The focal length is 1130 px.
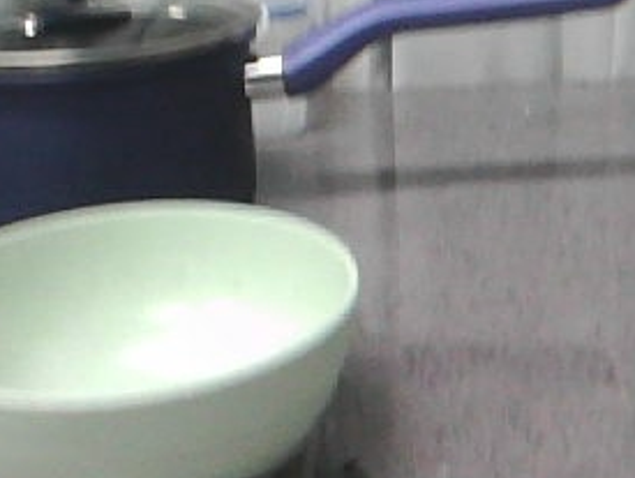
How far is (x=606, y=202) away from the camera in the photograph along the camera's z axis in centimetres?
53.9

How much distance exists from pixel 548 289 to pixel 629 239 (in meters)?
0.066

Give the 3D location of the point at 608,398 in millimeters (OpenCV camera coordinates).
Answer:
(93, 51, 366)

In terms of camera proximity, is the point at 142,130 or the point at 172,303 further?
the point at 142,130

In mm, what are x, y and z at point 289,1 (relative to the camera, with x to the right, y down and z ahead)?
(-16, -140, 670)

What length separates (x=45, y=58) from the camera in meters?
0.452

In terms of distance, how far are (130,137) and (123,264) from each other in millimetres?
104

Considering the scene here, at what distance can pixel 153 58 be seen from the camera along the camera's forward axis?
0.463 meters

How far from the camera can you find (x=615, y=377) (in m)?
0.377

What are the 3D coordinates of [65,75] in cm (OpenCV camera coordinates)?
(-10.1, -6.6, 45.3)

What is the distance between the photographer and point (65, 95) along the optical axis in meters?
0.457

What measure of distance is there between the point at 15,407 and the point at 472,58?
0.550 meters

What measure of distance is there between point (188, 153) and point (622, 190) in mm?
211

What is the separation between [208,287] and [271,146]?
0.279 metres

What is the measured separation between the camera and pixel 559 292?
1.459 ft

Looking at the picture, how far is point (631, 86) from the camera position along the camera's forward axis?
73.3cm

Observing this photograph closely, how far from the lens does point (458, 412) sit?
14.25 inches

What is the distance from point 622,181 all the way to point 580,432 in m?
0.247

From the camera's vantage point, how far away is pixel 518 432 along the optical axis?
34.8 centimetres
